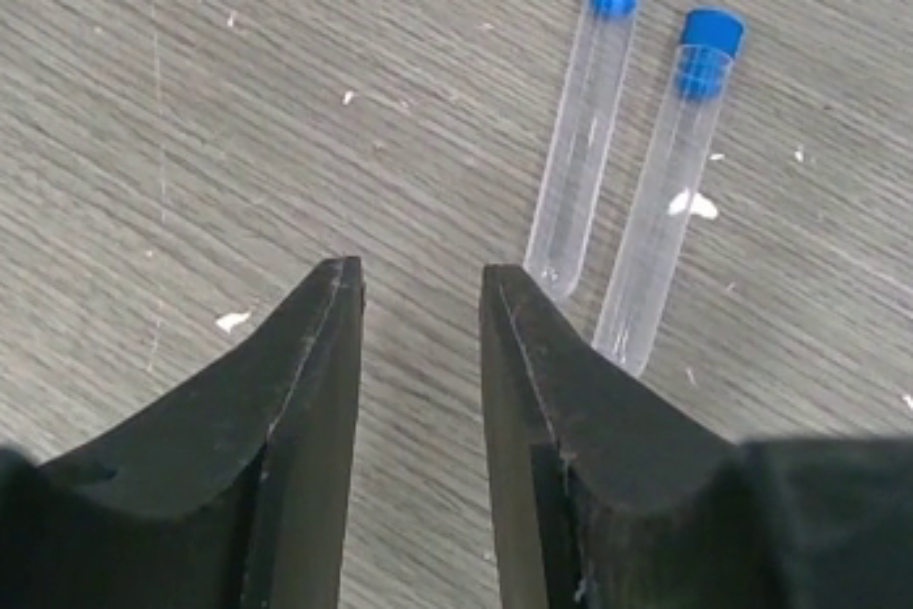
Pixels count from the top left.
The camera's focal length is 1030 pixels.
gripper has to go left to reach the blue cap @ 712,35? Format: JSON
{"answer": false}
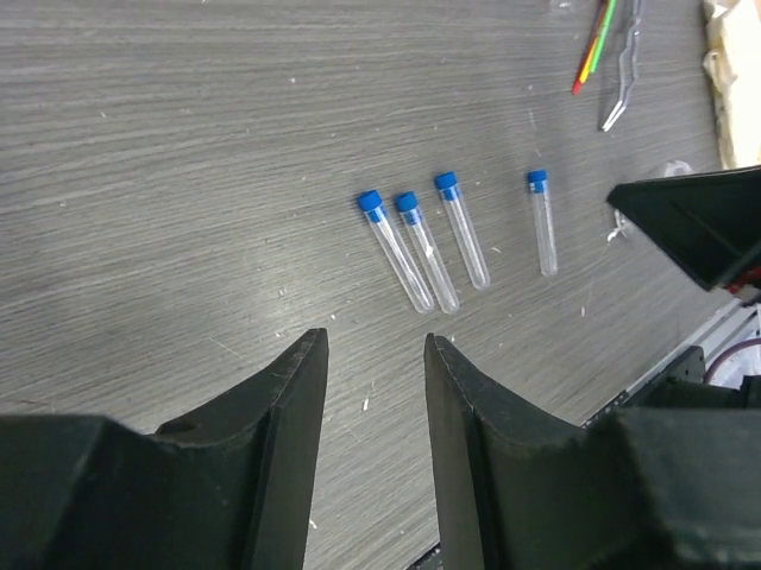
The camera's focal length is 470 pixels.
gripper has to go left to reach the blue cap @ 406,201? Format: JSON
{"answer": false}
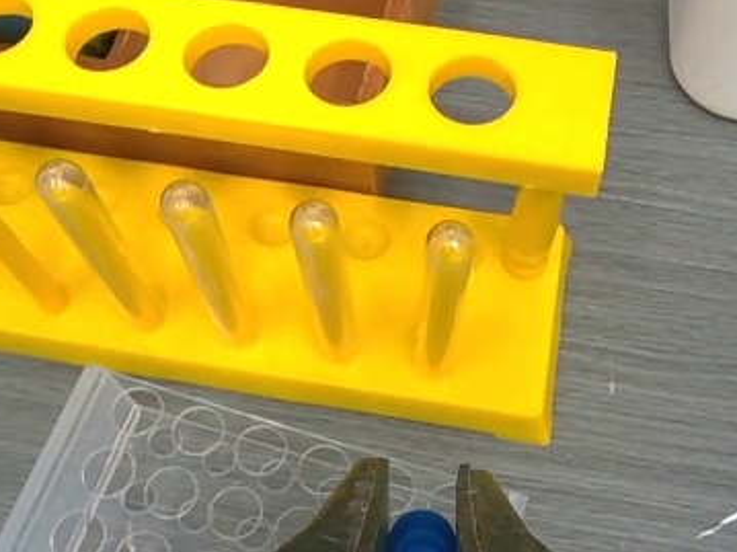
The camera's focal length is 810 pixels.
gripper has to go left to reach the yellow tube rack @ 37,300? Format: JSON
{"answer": true}
